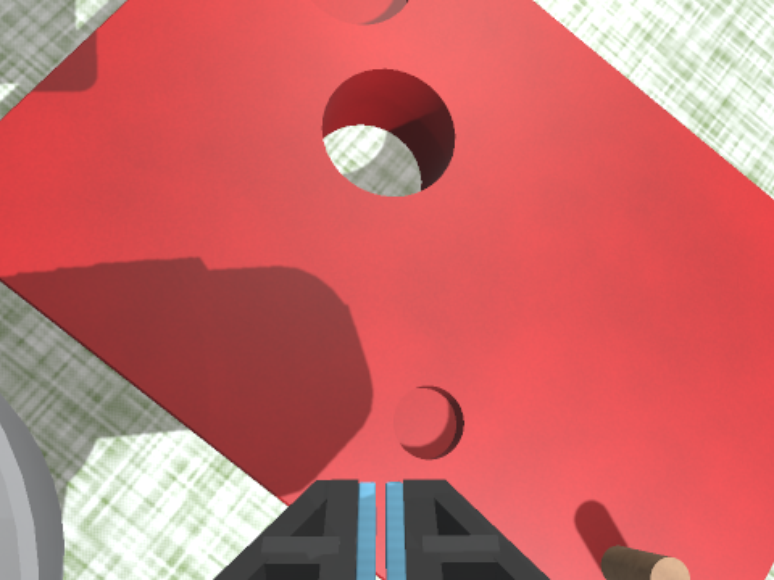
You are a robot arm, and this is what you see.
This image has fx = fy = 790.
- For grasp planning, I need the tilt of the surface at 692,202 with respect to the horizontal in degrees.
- 0 deg
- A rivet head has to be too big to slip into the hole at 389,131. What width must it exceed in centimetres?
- 3 centimetres
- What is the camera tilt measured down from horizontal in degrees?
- 73 deg
